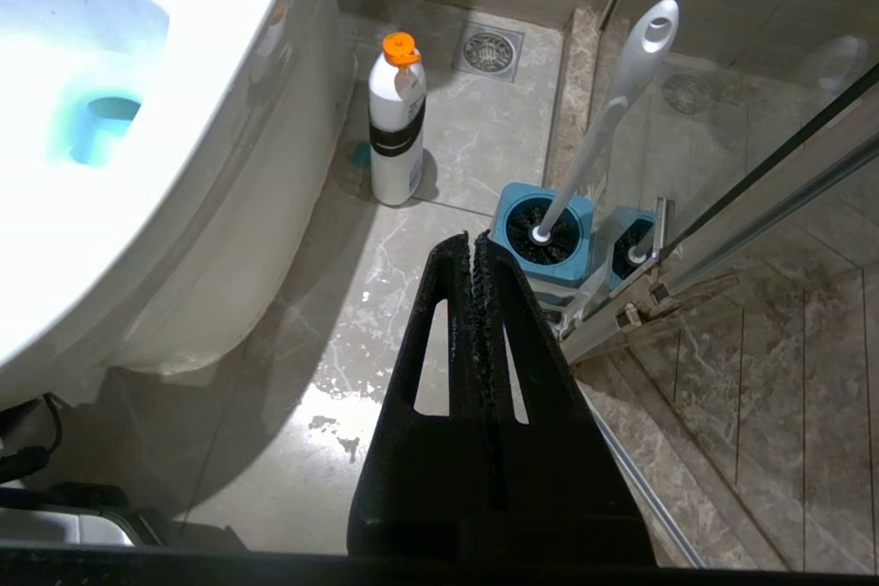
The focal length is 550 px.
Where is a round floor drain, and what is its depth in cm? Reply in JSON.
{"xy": [488, 48], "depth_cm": 82.7}
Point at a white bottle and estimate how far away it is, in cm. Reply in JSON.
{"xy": [398, 82], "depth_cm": 51.8}
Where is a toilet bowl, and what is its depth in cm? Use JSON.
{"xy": [108, 112], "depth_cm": 53.2}
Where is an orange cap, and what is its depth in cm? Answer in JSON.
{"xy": [398, 44], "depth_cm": 49.9}
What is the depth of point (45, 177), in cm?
49.2
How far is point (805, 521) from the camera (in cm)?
61.5
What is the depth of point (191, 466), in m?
0.609
